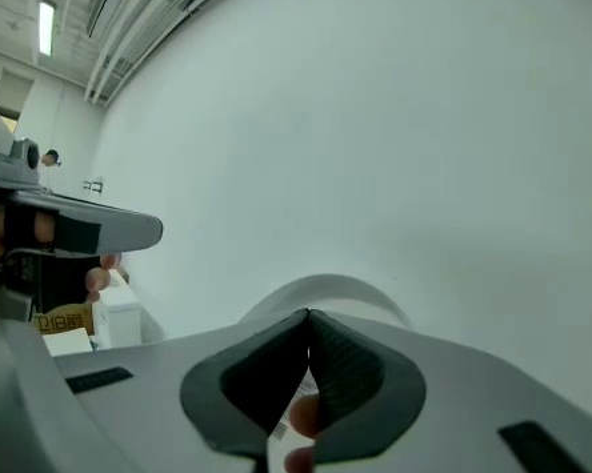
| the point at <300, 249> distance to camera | 15.0 inches |
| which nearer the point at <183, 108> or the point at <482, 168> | The point at <482, 168> |
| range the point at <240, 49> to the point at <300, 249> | 30.6 inches |
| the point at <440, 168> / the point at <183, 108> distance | 38.2 inches |
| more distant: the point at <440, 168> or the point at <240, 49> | The point at <240, 49> |
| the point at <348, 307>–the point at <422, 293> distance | 4.5 inches |
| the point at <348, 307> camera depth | 11.8 inches |
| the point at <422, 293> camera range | 10.6 inches |
